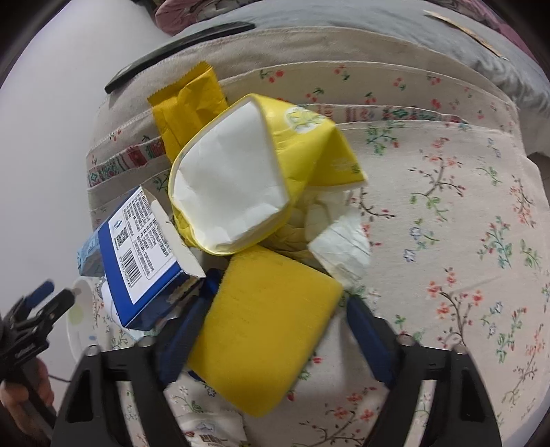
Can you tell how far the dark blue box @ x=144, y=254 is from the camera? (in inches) about 4.2 in
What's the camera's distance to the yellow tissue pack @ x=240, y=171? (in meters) about 0.097 m
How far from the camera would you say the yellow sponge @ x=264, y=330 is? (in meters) about 0.096 m
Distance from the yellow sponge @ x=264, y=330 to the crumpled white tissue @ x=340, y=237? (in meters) about 0.059 m
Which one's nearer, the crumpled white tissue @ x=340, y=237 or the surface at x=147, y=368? the surface at x=147, y=368
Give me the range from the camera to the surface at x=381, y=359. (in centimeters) about 6.8 cm
